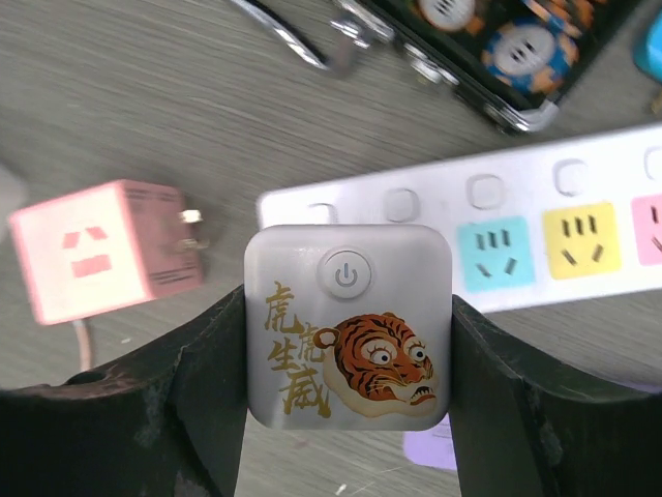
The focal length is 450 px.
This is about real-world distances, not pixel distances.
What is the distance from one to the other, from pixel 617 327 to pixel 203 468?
0.233m

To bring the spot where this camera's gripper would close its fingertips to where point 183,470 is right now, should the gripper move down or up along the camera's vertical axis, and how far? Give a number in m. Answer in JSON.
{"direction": "down", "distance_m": 0.025}

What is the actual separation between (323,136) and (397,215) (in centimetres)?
7.0

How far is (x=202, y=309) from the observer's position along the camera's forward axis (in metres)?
0.275

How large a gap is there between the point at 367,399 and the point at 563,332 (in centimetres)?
17.3

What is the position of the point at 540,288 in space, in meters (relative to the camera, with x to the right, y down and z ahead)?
(0.104, 0.020, 0.214)

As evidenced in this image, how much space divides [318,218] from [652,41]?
191 millimetres

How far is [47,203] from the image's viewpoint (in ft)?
0.730

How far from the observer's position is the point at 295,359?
0.119 m

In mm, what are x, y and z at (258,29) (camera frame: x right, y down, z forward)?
(-42, -127, 261)

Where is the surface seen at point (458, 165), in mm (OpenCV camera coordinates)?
(64, -41, 218)

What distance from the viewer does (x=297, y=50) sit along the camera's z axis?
9.80 inches

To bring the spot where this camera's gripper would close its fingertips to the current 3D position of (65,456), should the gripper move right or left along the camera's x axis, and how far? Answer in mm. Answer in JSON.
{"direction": "left", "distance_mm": 39}

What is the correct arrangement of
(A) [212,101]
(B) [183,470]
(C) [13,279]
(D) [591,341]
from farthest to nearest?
(C) [13,279]
(A) [212,101]
(D) [591,341]
(B) [183,470]

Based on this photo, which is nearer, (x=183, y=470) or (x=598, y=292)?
(x=183, y=470)

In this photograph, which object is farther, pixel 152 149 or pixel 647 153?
pixel 152 149

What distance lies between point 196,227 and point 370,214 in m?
0.111

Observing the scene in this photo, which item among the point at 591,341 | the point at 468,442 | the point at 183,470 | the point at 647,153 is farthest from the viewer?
the point at 591,341

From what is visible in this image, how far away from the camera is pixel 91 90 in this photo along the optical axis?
28.0 centimetres

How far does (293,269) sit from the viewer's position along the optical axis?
0.121 metres

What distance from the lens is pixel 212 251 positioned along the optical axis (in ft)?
0.894

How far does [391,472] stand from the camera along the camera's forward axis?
26.1cm

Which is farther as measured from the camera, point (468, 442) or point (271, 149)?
point (271, 149)

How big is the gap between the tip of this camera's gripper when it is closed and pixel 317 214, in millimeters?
89

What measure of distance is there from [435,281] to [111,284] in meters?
0.166

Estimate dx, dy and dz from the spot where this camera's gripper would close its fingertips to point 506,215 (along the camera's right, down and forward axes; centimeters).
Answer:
(8.0, -3.3, 6.6)

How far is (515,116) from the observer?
205 mm
